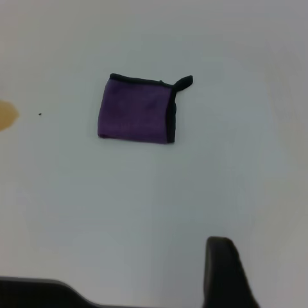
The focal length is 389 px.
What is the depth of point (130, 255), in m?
0.48
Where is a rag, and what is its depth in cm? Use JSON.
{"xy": [136, 108], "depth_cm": 59.0}
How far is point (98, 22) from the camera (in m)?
0.71
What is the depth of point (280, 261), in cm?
47.8
